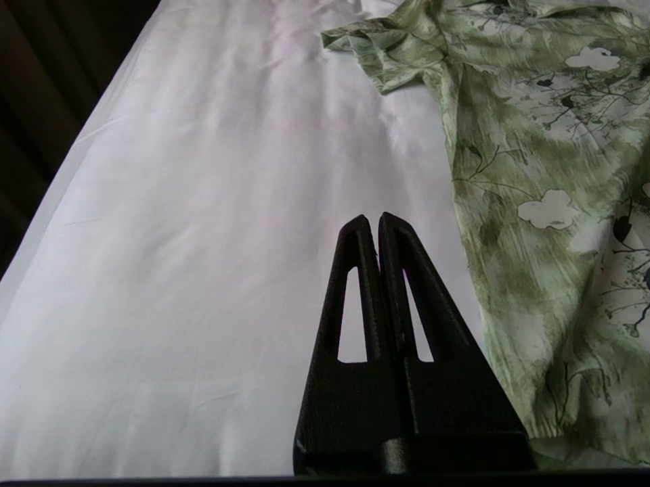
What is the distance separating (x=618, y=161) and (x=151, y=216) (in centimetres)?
40.0

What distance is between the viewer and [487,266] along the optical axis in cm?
30.2

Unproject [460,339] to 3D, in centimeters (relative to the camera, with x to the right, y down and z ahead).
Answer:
(2.7, 1.9, 8.7)

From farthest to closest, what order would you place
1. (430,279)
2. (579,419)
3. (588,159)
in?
(588,159) > (579,419) > (430,279)

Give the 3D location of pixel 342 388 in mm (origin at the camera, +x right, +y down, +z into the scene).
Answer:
(3, 26, 79)

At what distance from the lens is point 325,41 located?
1.829 feet

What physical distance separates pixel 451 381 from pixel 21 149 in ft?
4.538

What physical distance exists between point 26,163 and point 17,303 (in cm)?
104.5

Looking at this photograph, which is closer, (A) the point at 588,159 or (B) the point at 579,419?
(B) the point at 579,419

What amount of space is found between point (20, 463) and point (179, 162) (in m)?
0.269

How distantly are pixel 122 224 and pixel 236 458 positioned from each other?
22.2 centimetres

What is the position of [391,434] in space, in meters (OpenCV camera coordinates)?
(0.011, 0.031, 0.070)

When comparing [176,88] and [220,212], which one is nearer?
[220,212]

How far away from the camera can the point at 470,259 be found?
0.308 metres

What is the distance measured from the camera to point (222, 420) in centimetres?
28.3

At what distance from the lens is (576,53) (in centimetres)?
48.3

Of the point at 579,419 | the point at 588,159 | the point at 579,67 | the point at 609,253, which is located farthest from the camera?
the point at 579,67

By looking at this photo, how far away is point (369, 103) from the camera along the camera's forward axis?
1.542 feet

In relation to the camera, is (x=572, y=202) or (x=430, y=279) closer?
(x=430, y=279)

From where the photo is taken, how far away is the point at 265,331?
0.314m

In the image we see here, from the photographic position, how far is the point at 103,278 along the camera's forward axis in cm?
35.5

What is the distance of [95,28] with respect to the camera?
1417 mm

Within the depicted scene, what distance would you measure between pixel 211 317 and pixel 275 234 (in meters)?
0.086
